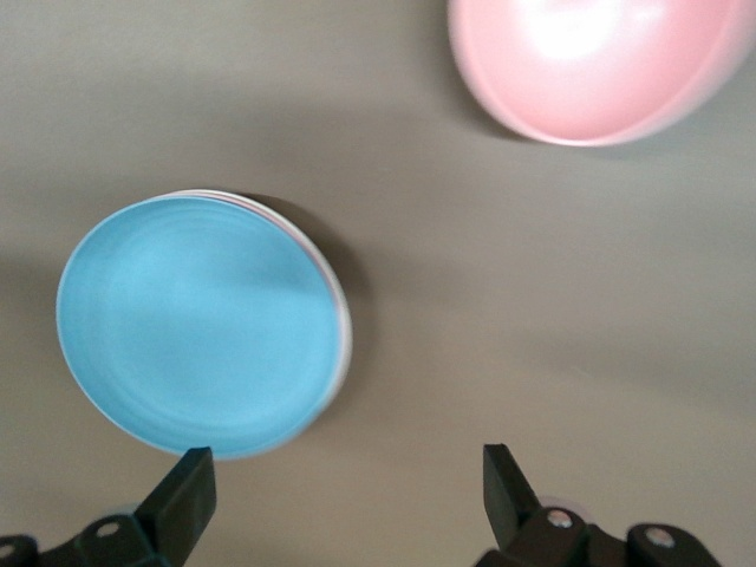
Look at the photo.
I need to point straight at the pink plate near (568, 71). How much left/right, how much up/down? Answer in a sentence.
Move 12.0 cm right and 17.1 cm up.

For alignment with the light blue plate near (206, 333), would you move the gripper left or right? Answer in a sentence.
The answer is left.

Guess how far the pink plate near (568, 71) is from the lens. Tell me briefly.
26.1 cm.

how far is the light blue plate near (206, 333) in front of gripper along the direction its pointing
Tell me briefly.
Still 18.9 cm.

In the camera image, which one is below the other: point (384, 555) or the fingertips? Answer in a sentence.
In the camera image, point (384, 555) is below the fingertips.

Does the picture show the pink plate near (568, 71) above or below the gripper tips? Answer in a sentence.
In the picture, the pink plate near (568, 71) is above the gripper tips.

